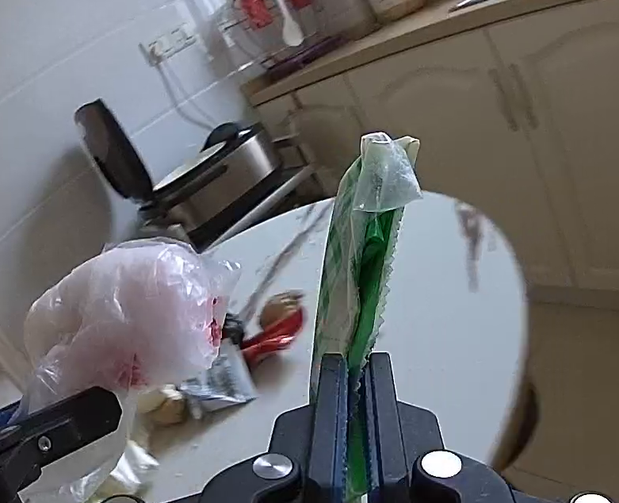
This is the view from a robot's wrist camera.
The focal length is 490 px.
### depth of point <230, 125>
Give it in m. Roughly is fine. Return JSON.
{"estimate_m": 1.11}

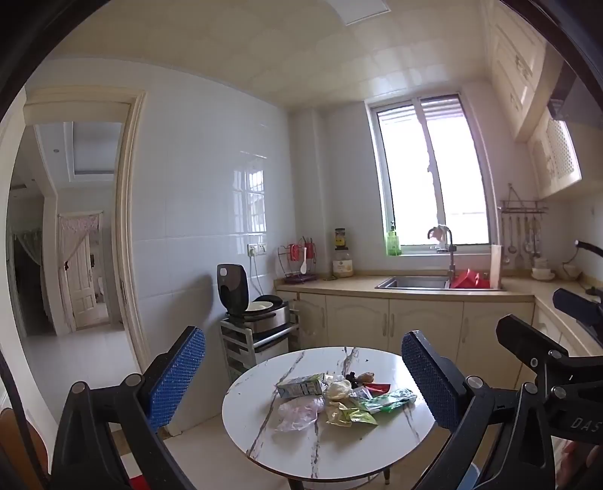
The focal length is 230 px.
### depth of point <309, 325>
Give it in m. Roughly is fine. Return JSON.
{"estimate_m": 1.55}

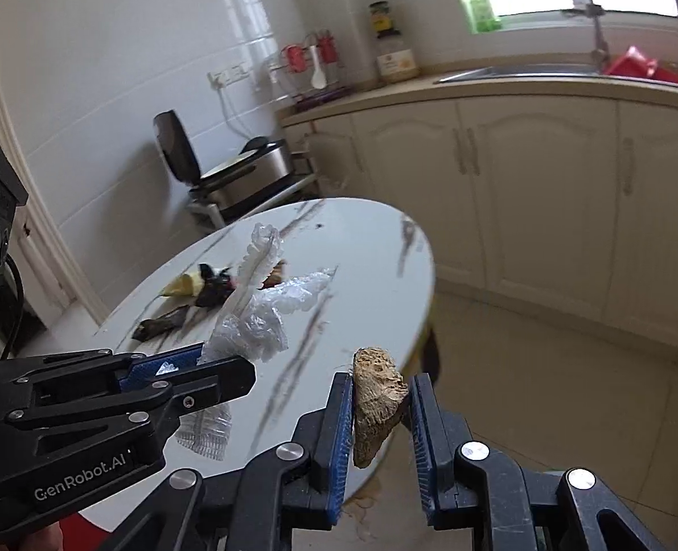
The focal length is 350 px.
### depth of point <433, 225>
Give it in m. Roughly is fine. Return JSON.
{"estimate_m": 1.07}

